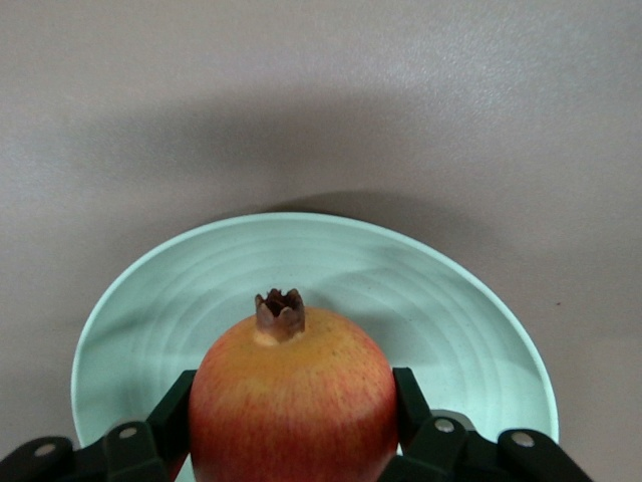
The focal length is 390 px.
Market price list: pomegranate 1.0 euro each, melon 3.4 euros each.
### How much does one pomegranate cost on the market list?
A pomegranate costs 1.0 euro.

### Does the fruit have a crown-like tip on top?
Yes, it has a dry, brownish crown on top.

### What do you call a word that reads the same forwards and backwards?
A palindrome

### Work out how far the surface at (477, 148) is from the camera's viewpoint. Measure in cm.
around 15.9 centimeters

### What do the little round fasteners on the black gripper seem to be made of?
They seem to be made of metal.

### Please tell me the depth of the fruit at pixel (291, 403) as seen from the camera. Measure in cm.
around 10.9 centimeters

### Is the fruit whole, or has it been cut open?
It looks whole and uncut.

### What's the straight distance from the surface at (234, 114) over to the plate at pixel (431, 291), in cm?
around 11.5 centimeters

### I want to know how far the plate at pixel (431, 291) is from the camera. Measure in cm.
around 17.1 centimeters

